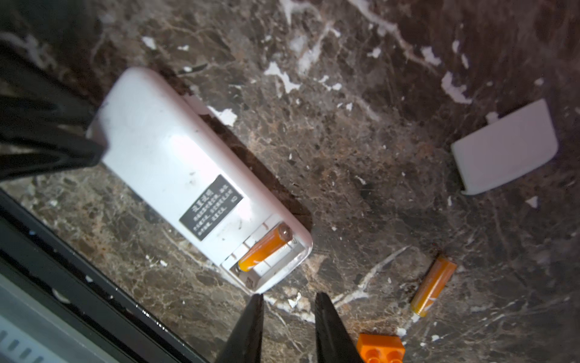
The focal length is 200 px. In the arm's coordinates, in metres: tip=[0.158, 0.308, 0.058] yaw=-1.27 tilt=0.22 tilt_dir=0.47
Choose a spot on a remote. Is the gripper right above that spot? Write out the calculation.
Remote: at (163, 157)
Where the gripper would land: (287, 263)
Gap right in the image ≈ -0.064 m
Gap up in the image ≈ 0.061 m
Image right, in the arm's axes = (cos(yaw), sin(yaw)) = (cos(-1.27), sin(-1.27)) = (0.296, -0.955)
Image up, in the arm's axes = (-sin(yaw), cos(yaw)) = (0.955, 0.296)
Move = gap right * image right + gap up * image up = -0.064 * (0.296, -0.955) + 0.061 * (0.955, 0.296) = (0.039, 0.079) m
New position = tip + move = (0.158, 0.308) + (0.039, 0.079) = (0.197, 0.387) m
Length of the move = sqrt(0.039^2 + 0.079^2) = 0.088 m
Lined up (within 0.02 m)? 0.088 >= 0.02, so no
